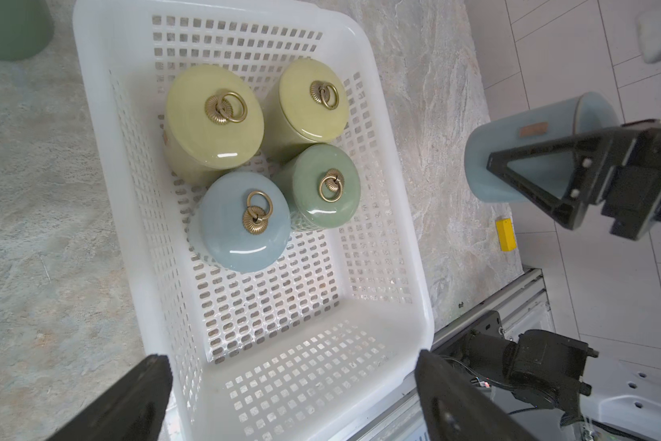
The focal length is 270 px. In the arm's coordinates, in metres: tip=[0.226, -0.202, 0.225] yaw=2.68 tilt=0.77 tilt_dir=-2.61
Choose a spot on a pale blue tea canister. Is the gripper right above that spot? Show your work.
Pale blue tea canister: pixel (503, 143)
Where the gripper would land: (200, 290)
Error right in the picture ≈ 0.238 m
Error up in the picture ≈ 0.131 m
Picture right, in the arm's axes = (cos(yaw), sin(yaw)) = (cos(2.68), sin(2.68)) = (-0.895, 0.445)
Picture up, in the arm's axes = (-sin(yaw), cos(yaw)) = (-0.445, -0.895)
Move = error right * picture right + error up * picture up = 0.238 * (-0.895, 0.445) + 0.131 * (-0.445, -0.895) = (-0.271, -0.011) m
Goal = tip + move = (0.226, -0.202) + (-0.271, -0.011) = (-0.045, -0.213) m
Distance to move = sqrt((-0.271)^2 + (-0.011)^2) = 0.271 m
Lined up (within 0.02 m)? 0.271 >= 0.02, so no
